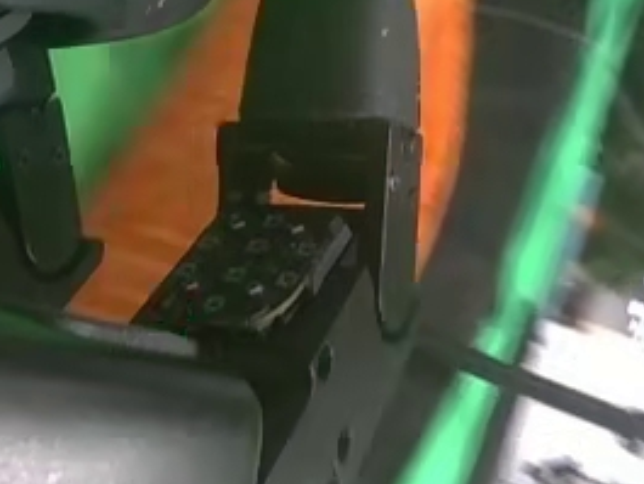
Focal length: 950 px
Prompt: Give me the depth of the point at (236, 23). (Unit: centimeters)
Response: It's roughly 37.5 cm from the lens.

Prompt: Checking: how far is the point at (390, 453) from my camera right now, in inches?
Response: Around 36.2 in.

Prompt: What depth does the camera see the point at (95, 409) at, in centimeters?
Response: The camera is 8.3 cm from the point at (95, 409).

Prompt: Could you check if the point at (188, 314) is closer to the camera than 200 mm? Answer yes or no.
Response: yes

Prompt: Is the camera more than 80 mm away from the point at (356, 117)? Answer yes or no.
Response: yes

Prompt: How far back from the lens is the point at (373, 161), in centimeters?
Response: Close to 14.9 cm.

